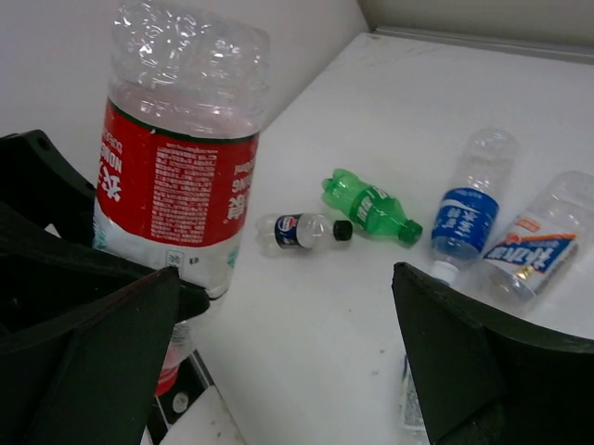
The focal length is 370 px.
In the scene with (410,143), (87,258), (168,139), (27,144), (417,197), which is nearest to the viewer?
(168,139)

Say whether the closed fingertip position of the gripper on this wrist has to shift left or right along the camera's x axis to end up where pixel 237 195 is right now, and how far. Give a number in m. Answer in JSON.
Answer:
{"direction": "left", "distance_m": 0.022}

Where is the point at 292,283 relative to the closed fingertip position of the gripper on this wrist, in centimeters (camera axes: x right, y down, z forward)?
(-0.4, 6.9, 41.0)

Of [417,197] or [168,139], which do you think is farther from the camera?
[417,197]

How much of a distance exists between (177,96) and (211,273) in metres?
0.084

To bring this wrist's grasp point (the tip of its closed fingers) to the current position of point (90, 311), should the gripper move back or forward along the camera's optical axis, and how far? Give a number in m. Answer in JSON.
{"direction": "back", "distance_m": 0.052}

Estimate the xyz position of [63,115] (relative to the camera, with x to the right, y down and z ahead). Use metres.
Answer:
(-0.401, -0.187, 0.619)

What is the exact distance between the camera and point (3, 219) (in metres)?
0.146

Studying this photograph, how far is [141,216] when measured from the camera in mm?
159

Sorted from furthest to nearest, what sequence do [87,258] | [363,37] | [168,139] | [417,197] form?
[363,37]
[417,197]
[87,258]
[168,139]

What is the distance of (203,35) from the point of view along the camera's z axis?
14.6cm

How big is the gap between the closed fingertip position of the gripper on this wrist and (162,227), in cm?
5.9

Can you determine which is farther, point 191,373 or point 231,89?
point 191,373

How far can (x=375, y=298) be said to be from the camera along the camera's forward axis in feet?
1.574

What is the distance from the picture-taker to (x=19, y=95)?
1.889 ft

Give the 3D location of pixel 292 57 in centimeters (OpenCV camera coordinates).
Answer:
(-1.3, -36.6, 80.0)

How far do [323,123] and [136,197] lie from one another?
2.017 feet

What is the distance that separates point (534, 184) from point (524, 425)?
18.58 inches

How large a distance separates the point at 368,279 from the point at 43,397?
17.91 inches

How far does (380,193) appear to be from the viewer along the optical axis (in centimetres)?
51.2

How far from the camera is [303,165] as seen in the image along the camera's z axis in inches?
27.11

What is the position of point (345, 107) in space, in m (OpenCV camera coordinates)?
(0.092, -0.231, 0.717)

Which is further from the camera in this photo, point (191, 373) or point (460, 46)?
point (460, 46)

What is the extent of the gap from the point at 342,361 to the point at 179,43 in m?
0.410

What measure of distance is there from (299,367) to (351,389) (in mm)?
78

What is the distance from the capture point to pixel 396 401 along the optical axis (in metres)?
0.404

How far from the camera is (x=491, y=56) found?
1.972ft
